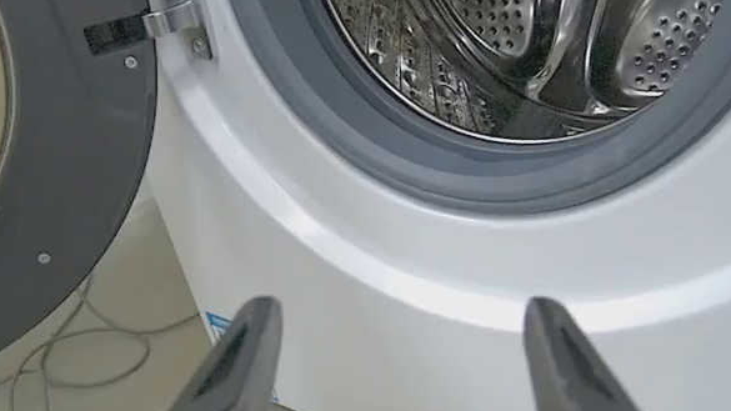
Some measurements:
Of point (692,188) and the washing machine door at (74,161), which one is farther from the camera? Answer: the washing machine door at (74,161)
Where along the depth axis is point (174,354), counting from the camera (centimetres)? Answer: 82 cm
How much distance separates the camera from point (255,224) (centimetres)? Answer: 51 cm
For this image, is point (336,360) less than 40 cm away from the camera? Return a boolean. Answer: false
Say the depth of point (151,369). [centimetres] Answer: 80 cm
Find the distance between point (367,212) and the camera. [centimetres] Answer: 46 cm
